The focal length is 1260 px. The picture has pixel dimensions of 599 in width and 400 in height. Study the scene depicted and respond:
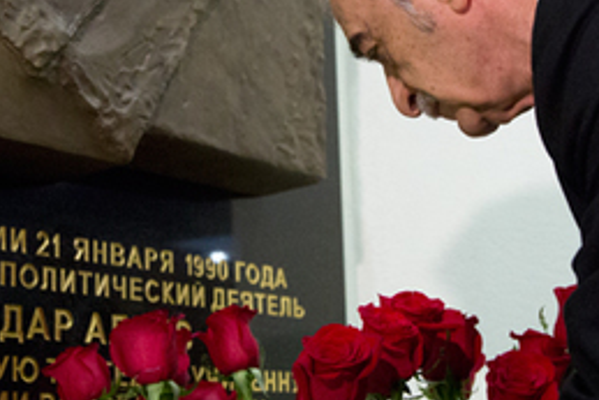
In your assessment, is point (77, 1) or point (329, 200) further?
point (329, 200)

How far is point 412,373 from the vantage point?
1.27m

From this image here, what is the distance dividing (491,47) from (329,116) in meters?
1.41

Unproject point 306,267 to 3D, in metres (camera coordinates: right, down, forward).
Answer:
(0.01, 0.13, 2.43)

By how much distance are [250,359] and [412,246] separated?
1.47 metres

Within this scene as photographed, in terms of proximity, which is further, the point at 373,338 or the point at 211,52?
the point at 211,52

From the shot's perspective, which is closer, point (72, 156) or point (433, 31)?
point (433, 31)

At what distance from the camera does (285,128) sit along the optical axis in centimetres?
218

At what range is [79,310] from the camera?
193cm

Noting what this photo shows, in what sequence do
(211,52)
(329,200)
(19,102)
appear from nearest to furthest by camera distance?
(19,102) < (211,52) < (329,200)

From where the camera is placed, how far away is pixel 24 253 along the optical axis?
1.87m

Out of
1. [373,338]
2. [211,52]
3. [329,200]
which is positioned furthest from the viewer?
[329,200]

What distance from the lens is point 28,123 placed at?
172 cm

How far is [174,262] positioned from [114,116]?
0.38 metres

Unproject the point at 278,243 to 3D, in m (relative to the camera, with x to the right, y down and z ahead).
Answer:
(-0.04, 0.08, 2.37)

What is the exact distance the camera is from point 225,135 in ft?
6.73

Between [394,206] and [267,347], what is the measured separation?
69cm

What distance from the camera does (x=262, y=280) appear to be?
2.31m

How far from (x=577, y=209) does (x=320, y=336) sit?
279 millimetres

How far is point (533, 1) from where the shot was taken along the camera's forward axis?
1.28 meters

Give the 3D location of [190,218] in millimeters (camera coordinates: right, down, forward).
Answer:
(-189, 32, 2182)

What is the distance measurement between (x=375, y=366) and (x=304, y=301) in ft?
3.88

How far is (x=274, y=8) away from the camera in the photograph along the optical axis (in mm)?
2226
